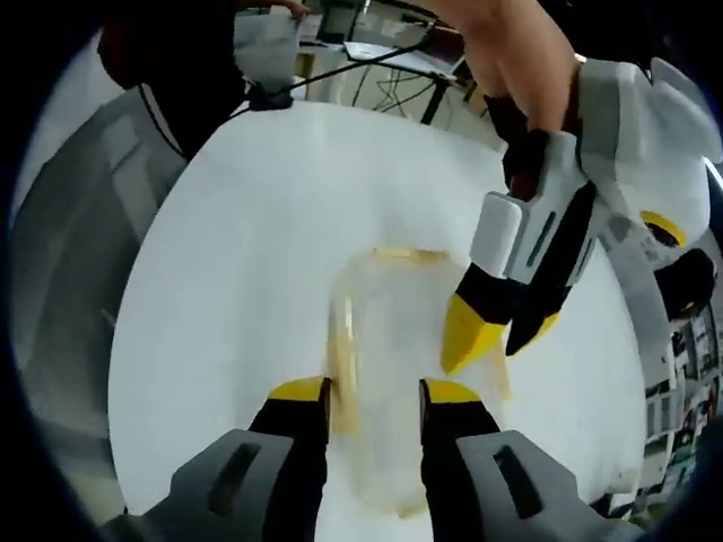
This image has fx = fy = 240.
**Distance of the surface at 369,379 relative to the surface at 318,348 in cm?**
5.1 cm

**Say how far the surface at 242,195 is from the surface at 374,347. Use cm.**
23.1 cm

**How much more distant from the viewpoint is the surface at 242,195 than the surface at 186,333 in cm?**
9.1 cm

